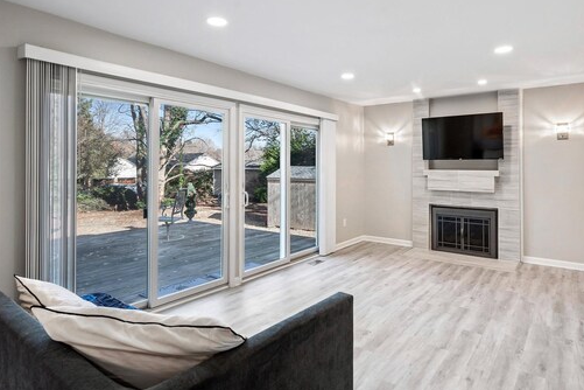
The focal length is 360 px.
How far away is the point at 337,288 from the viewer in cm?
411

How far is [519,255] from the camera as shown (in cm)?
502

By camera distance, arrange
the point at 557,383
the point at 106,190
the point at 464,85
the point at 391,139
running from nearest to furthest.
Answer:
the point at 557,383 < the point at 106,190 < the point at 464,85 < the point at 391,139

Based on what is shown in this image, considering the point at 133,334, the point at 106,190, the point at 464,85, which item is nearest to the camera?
the point at 133,334

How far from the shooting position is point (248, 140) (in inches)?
177

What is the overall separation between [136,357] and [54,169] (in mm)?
2089

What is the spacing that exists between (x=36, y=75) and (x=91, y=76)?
433 mm

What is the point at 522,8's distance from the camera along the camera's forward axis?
2.47m

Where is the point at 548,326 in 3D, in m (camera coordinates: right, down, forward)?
(2.18, 1.11, 3.03)

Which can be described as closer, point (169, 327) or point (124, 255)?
point (169, 327)

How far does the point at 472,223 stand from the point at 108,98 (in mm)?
5029

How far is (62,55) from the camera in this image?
8.73 feet

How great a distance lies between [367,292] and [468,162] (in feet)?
9.44

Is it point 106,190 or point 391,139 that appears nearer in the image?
point 106,190

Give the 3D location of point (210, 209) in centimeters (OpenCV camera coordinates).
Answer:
(-88, 15, 404)

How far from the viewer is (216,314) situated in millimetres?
3448

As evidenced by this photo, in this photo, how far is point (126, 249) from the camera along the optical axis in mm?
3446

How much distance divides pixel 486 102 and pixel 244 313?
179 inches

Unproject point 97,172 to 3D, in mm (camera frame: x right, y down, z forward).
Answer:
(-1627, -198, 3139)

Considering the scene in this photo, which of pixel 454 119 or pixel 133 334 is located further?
pixel 454 119

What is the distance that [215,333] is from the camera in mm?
1101

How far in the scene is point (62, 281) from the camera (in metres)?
2.72

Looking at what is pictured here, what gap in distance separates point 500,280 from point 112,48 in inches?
187
